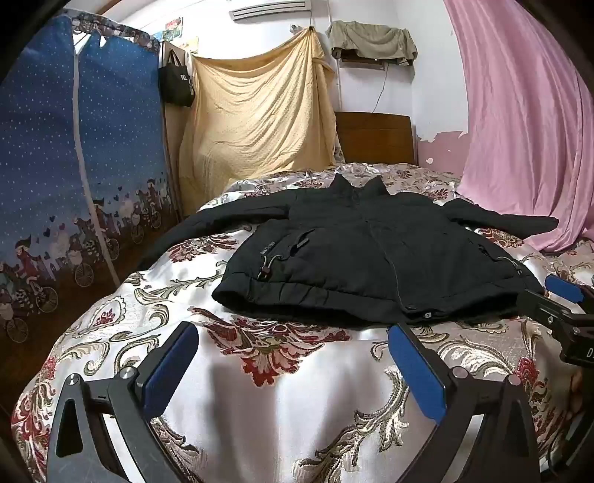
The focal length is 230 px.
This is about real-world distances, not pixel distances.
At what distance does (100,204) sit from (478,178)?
168.0cm

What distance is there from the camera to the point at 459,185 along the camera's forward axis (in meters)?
0.831

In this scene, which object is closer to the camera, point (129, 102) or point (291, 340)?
point (291, 340)

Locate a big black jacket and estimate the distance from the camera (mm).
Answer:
[371, 256], 311 mm

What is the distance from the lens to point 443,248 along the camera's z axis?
0.331m

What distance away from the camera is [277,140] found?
4.691 feet

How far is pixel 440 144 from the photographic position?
53.83 inches

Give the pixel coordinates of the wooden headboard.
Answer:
(375, 139)

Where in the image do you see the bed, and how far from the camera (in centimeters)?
(282,409), 10.8 centimeters

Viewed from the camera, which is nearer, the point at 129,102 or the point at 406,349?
the point at 406,349

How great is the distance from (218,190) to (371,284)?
1.341 m

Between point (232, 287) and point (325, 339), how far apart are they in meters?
0.121

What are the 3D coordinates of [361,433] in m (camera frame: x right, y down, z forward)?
(0.037, 0.094, 0.093)

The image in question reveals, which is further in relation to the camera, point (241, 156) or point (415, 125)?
point (415, 125)

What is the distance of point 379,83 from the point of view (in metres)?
1.531

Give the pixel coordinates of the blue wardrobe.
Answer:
(82, 156)

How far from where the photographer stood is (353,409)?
0.106 m

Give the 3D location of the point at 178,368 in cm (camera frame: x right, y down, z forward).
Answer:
(-5.2, 5.0, 8.6)

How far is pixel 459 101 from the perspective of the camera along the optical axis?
94.3 cm

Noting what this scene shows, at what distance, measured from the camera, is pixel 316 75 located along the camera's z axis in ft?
4.792

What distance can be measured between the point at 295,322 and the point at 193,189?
1478mm
